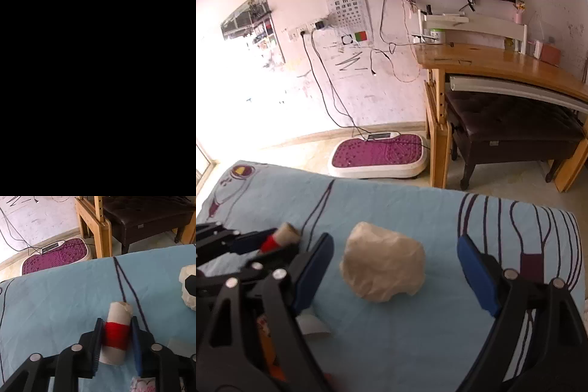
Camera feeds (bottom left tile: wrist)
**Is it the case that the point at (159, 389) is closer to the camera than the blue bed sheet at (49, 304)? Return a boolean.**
True

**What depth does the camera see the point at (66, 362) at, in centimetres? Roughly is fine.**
Approx. 7 cm

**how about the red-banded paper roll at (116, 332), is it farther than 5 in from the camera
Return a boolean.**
False

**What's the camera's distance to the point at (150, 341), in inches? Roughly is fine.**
Approx. 3 in

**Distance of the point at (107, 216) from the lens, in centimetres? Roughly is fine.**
Approx. 80 cm

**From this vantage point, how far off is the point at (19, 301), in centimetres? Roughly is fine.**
Approx. 15 cm

